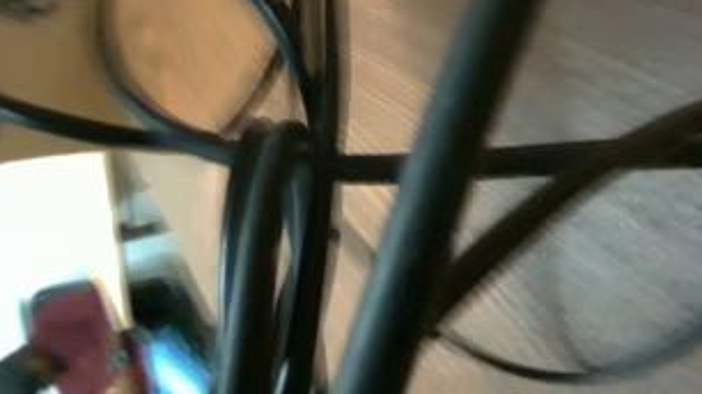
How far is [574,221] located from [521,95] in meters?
0.037

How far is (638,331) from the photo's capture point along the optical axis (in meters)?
0.190

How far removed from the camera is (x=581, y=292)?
206 mm

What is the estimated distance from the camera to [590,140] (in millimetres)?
191

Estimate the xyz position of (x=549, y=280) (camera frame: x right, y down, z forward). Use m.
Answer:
(0.054, 0.023, 0.216)

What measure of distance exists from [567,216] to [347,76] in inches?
4.97

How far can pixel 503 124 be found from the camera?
0.722 ft

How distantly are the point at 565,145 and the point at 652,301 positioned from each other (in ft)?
0.136

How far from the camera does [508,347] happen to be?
241 millimetres

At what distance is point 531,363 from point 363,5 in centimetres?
13.9

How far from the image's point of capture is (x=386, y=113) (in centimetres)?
28.2

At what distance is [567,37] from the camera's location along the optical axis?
7.53 inches

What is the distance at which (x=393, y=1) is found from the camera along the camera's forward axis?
26.1cm

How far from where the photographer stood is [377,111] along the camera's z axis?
287 millimetres

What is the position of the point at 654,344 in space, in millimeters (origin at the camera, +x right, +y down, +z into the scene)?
(71, 35, 187)

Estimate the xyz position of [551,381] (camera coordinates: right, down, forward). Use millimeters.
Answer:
(57, 53, 224)

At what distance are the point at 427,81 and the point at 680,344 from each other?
0.113m
